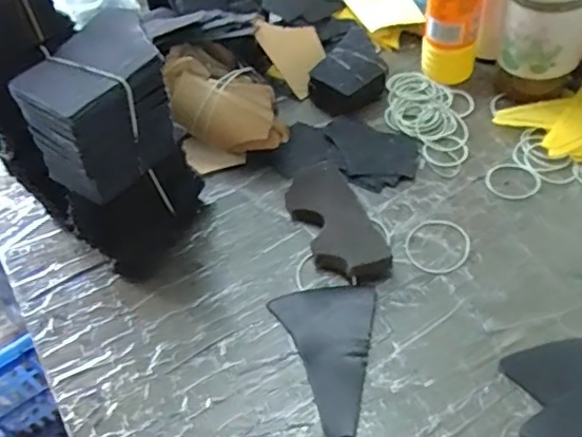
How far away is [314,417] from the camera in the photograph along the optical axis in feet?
1.39

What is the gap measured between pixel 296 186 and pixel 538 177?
22.0 cm

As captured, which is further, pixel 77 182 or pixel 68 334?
pixel 68 334

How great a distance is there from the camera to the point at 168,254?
527 mm

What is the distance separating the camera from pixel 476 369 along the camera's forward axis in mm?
434

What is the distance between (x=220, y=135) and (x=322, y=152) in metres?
0.10

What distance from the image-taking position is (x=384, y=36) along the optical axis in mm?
680

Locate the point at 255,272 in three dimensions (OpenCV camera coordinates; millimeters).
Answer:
(-30, 46, 509)

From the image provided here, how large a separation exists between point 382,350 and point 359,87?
28.0 centimetres

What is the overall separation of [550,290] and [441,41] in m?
0.27

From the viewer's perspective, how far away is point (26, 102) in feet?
1.27

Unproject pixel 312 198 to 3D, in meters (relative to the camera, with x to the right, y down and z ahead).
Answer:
(0.019, -0.018, 0.536)

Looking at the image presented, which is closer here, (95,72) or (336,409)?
(95,72)

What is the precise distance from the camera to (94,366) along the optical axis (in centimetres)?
46.1

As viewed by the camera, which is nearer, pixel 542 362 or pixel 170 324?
pixel 542 362

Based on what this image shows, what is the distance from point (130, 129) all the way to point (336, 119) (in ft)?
0.87

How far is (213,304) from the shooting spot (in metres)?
0.49

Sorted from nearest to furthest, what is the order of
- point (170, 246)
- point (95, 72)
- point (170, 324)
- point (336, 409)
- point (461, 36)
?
point (95, 72), point (336, 409), point (170, 324), point (170, 246), point (461, 36)

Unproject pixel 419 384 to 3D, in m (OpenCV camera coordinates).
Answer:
(0.093, 0.121, 0.432)

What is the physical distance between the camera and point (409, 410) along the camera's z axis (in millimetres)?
421

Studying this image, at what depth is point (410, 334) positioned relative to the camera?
45.8cm

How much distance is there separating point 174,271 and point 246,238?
0.07m

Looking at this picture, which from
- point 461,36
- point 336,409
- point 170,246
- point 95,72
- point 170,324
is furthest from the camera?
point 461,36
